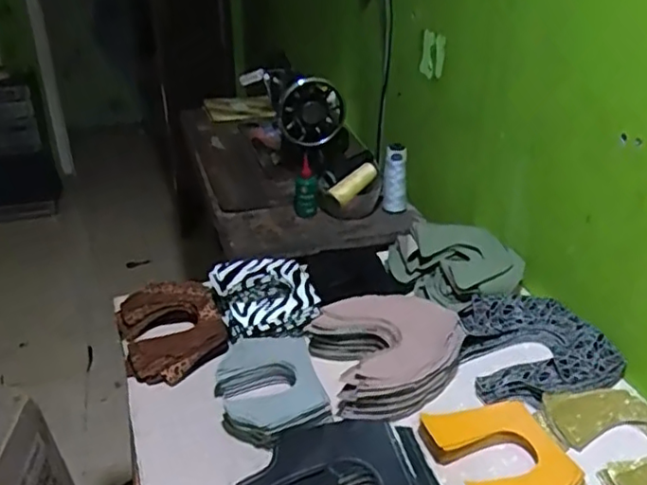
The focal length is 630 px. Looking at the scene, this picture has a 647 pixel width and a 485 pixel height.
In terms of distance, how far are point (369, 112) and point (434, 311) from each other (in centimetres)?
80.0

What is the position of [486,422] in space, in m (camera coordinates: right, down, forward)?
(0.181, 0.201, 0.704)

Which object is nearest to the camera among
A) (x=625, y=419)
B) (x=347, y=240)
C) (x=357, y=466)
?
(x=357, y=466)

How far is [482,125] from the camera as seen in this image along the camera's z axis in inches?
41.24

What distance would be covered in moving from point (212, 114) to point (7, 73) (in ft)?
4.11

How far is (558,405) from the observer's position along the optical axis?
72.4cm

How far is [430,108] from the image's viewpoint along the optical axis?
1.21 m

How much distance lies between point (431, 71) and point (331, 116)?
0.672ft

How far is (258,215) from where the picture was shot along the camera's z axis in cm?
119.8

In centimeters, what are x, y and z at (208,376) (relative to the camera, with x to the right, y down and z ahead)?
(-14.6, 17.1, 80.7)

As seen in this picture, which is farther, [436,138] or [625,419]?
[436,138]

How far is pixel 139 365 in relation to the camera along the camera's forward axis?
81.0 cm

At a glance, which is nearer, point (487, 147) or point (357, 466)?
point (357, 466)

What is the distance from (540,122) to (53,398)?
1490mm

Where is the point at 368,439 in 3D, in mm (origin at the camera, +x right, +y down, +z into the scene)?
(48, 211, 680)

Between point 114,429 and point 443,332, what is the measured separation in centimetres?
133.2

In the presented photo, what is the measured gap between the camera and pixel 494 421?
0.71m

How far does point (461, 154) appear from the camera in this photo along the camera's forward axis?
3.727 feet

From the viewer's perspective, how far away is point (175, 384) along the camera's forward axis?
0.80 meters

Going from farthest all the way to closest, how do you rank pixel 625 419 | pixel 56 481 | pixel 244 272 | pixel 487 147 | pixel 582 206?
pixel 56 481 > pixel 487 147 > pixel 244 272 > pixel 582 206 > pixel 625 419

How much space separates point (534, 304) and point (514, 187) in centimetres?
21.2

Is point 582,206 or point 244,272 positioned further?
point 244,272

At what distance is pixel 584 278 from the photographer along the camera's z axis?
0.86 m
